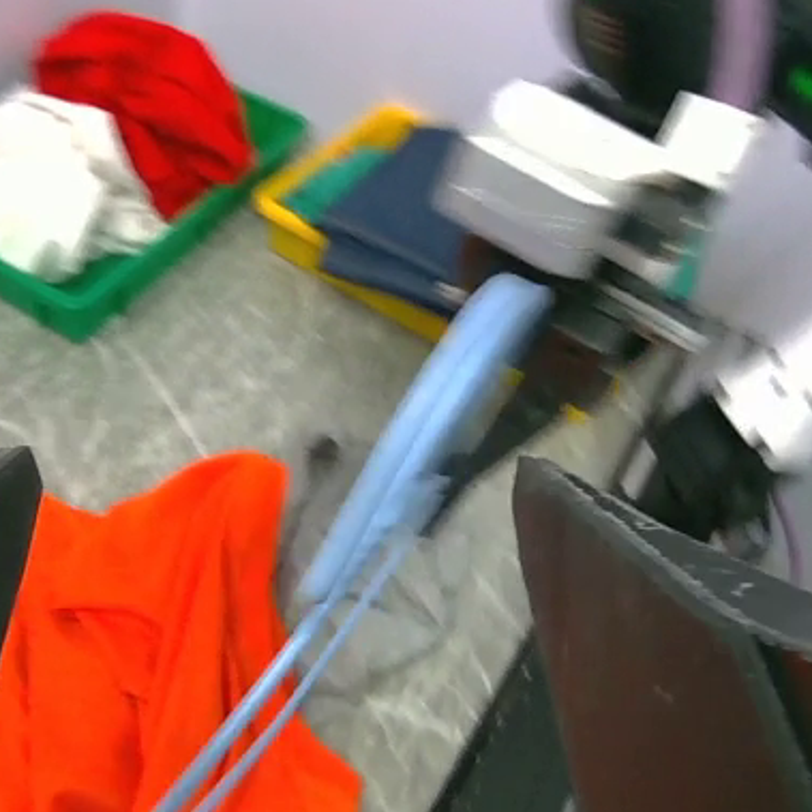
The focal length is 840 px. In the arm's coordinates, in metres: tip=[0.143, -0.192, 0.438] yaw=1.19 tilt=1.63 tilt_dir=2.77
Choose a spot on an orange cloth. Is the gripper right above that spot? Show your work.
Orange cloth: at (146, 624)
Spot straight below the gripper: below the picture
Gap right in the picture: about -0.042 m
Gap up in the picture: about 0.134 m
Picture right, in the arm's axes = (cos(yaw), sin(yaw)) = (cos(1.19), sin(1.19)) = (0.372, 0.928)
Picture up, in the arm's axes = (-sin(yaw), cos(yaw)) = (-0.928, 0.372)
Move = gap right * picture right + gap up * picture up = -0.042 * (0.372, 0.928) + 0.134 * (-0.928, 0.372) = (-0.140, 0.011) m
New position = tip + move = (0.143, -0.192) + (-0.140, 0.011) = (0.003, -0.181) m
Distance to move = sqrt((-0.140)^2 + 0.011^2) = 0.140 m
Lined up (within 0.02 m)? 0.140 >= 0.02, so no
